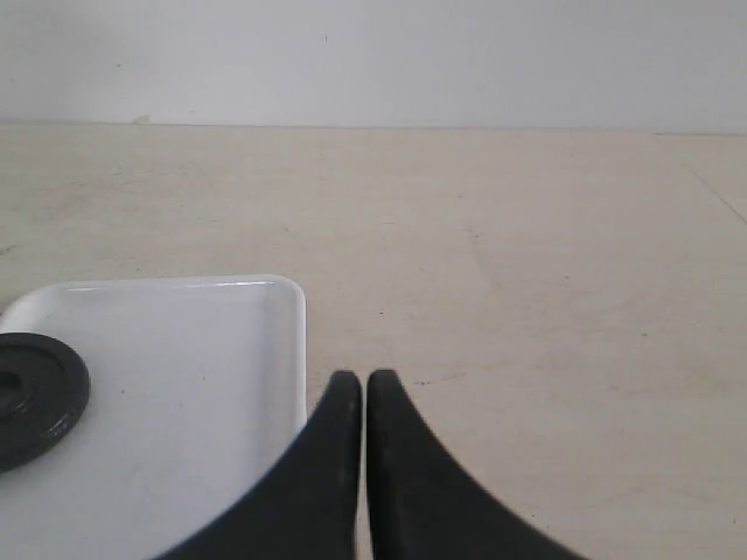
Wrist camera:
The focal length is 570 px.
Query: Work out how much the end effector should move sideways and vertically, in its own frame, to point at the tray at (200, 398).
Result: left 97 mm / down 121 mm
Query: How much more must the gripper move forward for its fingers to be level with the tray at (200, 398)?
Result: 184 mm
